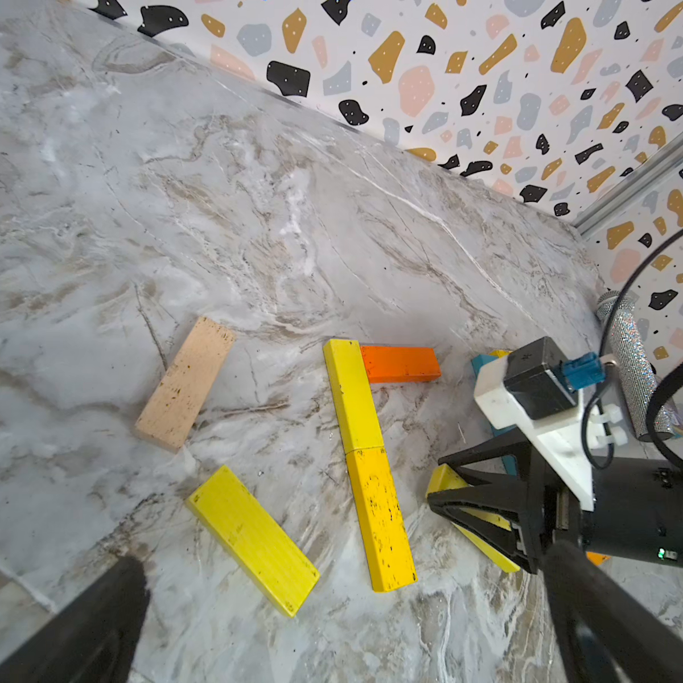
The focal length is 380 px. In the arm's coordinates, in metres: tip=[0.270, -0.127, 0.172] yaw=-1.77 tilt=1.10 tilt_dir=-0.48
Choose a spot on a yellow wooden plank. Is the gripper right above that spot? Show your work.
Yellow wooden plank: pixel (225, 506)
Spot straight below the gripper: (194, 595)
Gap right in the image ≈ 0.008 m
Gap up in the image ≈ 0.042 m
Image right, in the arm's axes = (cos(yaw), sin(yaw)) = (cos(-1.77), sin(-1.77)) = (-0.198, -0.980)
Image up, in the arm's axes = (-sin(yaw), cos(yaw)) = (0.980, -0.198)
Move = gap right · image right + gap up · image up = 0.008 · (-0.198, -0.980) + 0.042 · (0.980, -0.198) = (0.040, -0.016) m
Target = tip + move = (0.270, -0.127) + (0.040, -0.016) = (0.310, -0.143) m
Length of the move = √(0.040² + (-0.016)²) = 0.043 m
Lined up (within 0.02 m)? 0.043 ≥ 0.02, so no
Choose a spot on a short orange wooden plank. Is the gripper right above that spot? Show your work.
Short orange wooden plank: pixel (392, 363)
Spot straight below the gripper: (194, 595)
Gap right in the image ≈ 0.139 m
Gap up in the image ≈ 0.168 m
Image right, in the arm's axes = (cos(yaw), sin(yaw)) = (cos(-1.77), sin(-1.77)) = (-0.198, -0.980)
Image up, in the arm's axes = (-sin(yaw), cos(yaw)) = (0.980, -0.198)
Move = gap right · image right + gap up · image up = 0.139 · (-0.198, -0.980) + 0.168 · (0.980, -0.198) = (0.137, -0.169) m
Target = tip + move = (0.270, -0.127) + (0.137, -0.169) = (0.407, -0.296) m
Length of the move = √(0.137² + (-0.169)²) = 0.218 m
Lined up (within 0.02 m)? 0.218 ≥ 0.02, so no
